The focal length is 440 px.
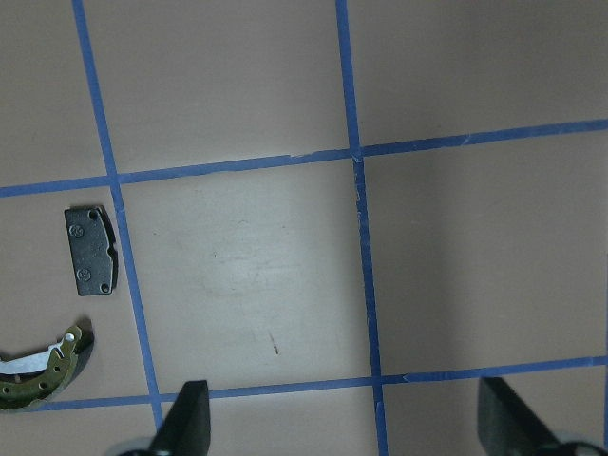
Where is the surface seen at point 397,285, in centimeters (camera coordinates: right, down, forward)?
(9.2, 5.6, 44.7)

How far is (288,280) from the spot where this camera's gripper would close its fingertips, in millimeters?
291

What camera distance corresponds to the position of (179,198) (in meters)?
0.437

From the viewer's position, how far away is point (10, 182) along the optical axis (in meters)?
0.440

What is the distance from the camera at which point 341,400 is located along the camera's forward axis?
473mm

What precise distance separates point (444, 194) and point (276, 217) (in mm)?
165

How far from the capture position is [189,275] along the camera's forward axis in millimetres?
452

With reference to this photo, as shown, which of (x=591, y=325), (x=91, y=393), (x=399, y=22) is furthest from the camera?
(x=91, y=393)

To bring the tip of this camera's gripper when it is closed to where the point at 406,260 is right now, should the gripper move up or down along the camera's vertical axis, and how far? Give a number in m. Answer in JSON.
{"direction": "up", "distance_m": 0.026}

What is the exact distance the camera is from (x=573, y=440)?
1.551ft

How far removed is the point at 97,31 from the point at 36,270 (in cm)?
24.7

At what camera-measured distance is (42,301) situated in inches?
18.21

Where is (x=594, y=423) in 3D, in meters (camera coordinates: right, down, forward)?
(0.307, 0.207, 0.468)

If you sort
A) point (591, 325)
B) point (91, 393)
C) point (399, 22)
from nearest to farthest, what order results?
point (399, 22), point (591, 325), point (91, 393)

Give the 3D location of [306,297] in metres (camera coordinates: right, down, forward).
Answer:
(0.000, 0.070, 0.452)

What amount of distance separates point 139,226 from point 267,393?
222 mm

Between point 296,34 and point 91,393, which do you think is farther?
point 91,393

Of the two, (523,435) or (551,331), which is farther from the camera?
(551,331)

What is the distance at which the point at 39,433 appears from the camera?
0.493 meters

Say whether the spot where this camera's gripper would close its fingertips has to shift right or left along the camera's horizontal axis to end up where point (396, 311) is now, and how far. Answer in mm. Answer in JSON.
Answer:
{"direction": "right", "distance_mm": 80}

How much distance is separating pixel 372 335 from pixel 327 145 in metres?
0.200

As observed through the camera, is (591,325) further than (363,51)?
Yes

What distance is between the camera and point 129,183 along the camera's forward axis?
43.6 cm

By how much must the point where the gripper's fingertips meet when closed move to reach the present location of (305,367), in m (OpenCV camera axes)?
(-0.014, 0.088, 0.307)

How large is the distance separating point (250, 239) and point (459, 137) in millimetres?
225

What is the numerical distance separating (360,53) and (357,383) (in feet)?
1.088

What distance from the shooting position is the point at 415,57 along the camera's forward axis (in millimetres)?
405
